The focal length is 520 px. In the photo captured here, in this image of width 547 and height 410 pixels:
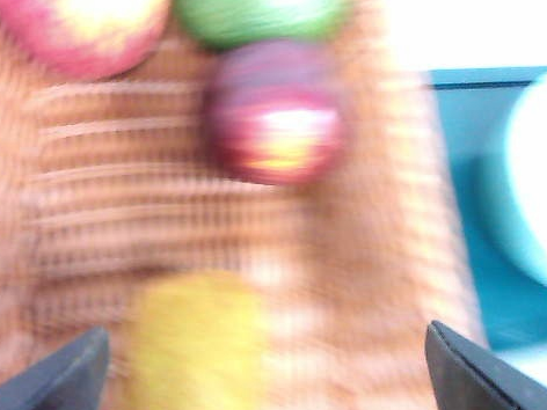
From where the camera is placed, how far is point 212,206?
242 mm

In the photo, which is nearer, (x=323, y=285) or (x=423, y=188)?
(x=423, y=188)

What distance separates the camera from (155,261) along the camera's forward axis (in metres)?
0.228

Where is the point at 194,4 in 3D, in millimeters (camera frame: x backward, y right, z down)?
(-226, -34, -86)

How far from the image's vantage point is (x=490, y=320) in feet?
0.866

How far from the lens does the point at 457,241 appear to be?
10.70 inches

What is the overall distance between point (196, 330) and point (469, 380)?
0.318 ft

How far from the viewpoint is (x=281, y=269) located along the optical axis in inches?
9.49

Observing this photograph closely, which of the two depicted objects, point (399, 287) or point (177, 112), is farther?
point (177, 112)

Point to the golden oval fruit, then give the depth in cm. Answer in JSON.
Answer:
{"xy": [196, 372], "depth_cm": 16.8}

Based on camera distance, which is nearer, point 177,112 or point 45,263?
point 45,263

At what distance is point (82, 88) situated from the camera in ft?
0.795

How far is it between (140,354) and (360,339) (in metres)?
0.097

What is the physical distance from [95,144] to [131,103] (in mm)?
26

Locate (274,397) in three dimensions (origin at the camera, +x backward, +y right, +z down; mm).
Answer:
(-224, 0, 83)

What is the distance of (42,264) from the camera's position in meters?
0.217

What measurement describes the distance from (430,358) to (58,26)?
171mm

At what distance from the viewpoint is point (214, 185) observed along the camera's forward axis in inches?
9.63
